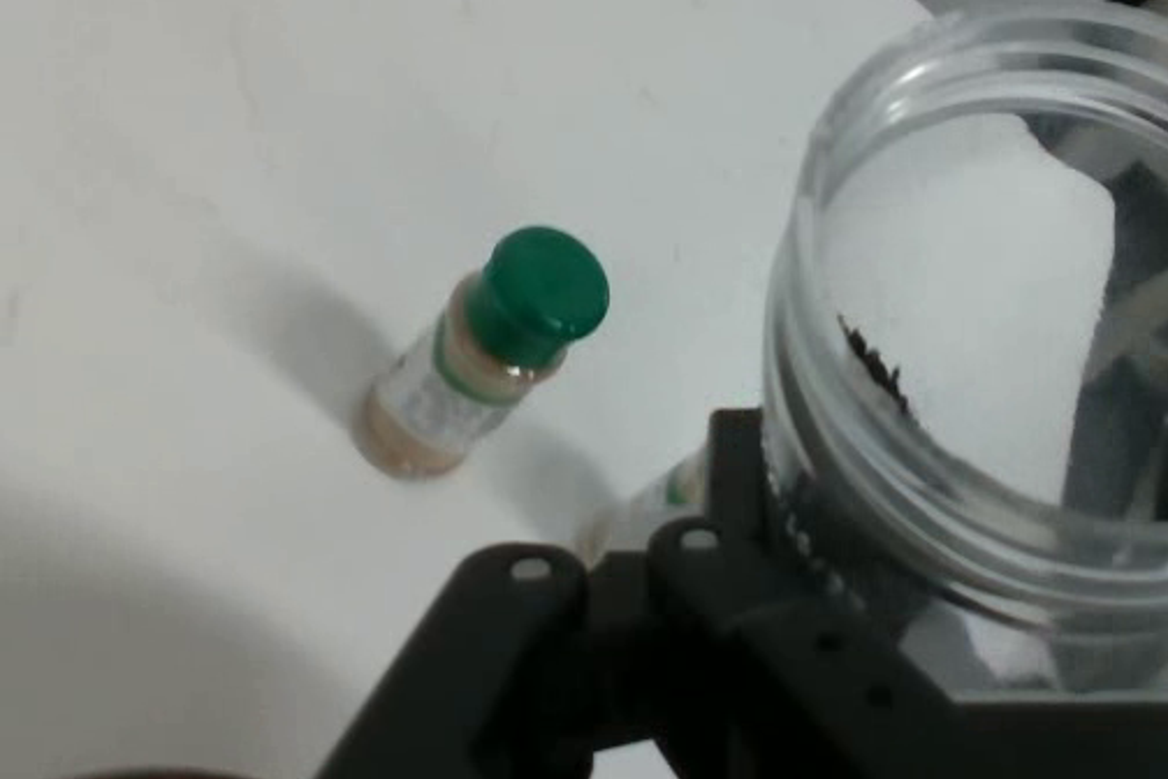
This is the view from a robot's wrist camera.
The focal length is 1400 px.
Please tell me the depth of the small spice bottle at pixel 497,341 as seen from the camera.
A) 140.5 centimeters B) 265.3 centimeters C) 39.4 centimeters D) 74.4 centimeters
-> C
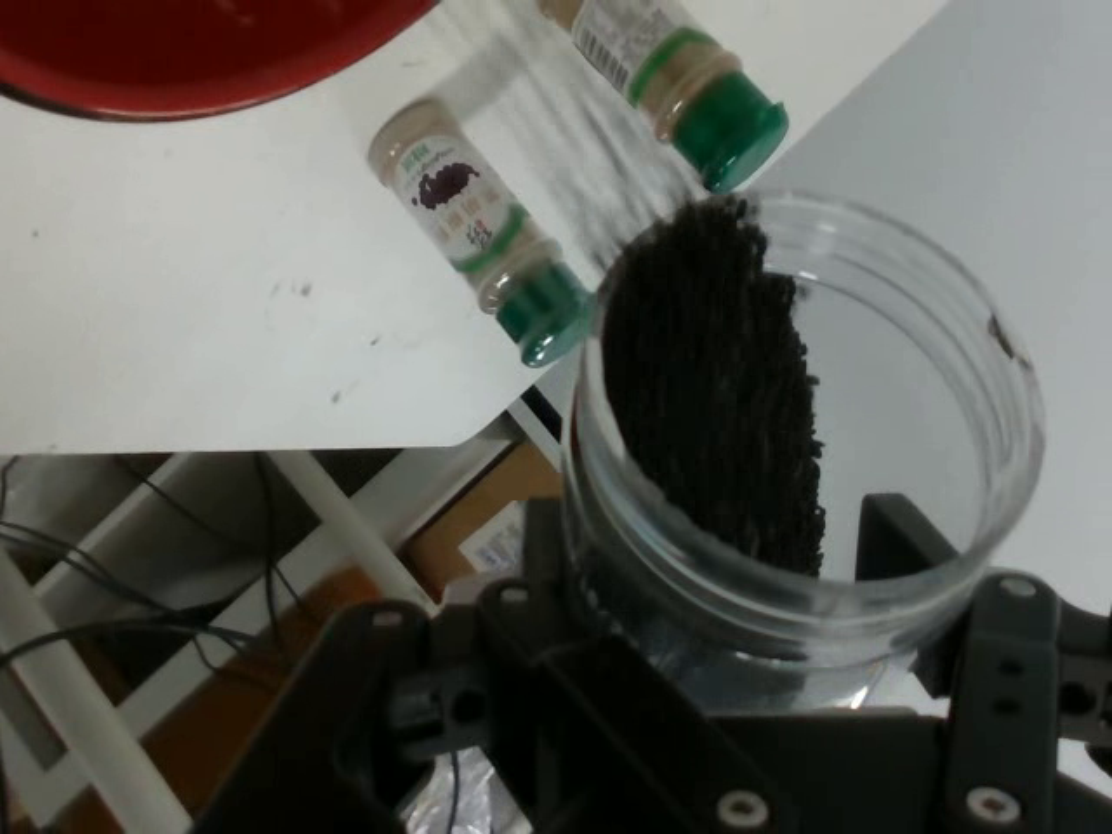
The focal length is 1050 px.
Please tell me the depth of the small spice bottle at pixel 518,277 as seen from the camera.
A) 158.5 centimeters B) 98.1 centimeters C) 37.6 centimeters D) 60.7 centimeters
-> C
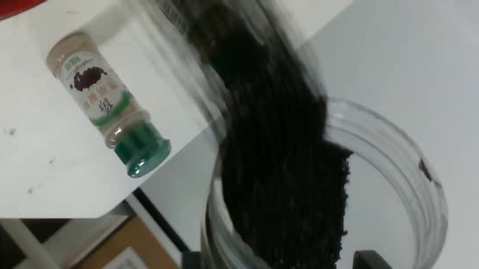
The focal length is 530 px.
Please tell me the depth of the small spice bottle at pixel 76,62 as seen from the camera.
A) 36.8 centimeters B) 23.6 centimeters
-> A
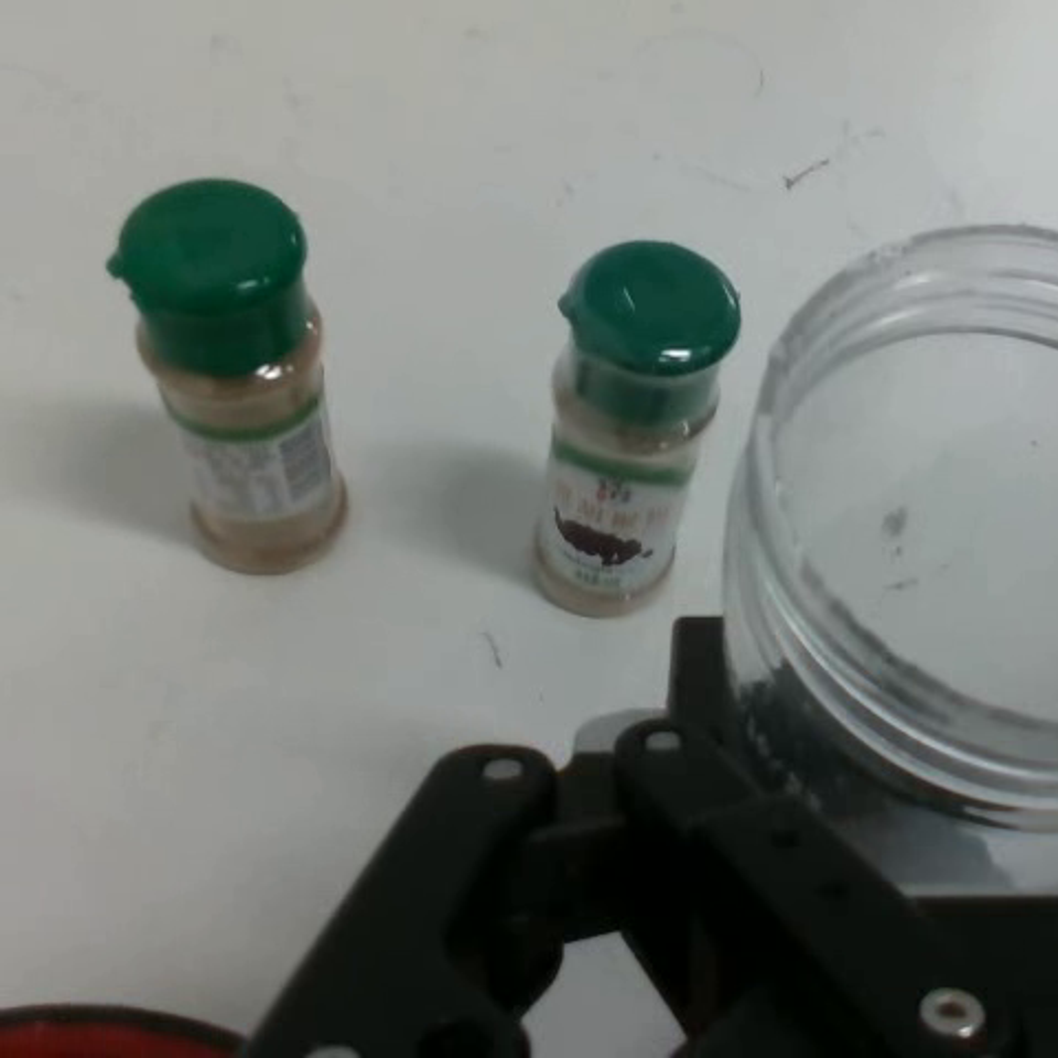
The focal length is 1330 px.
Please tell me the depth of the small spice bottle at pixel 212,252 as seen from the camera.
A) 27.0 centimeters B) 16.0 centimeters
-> A
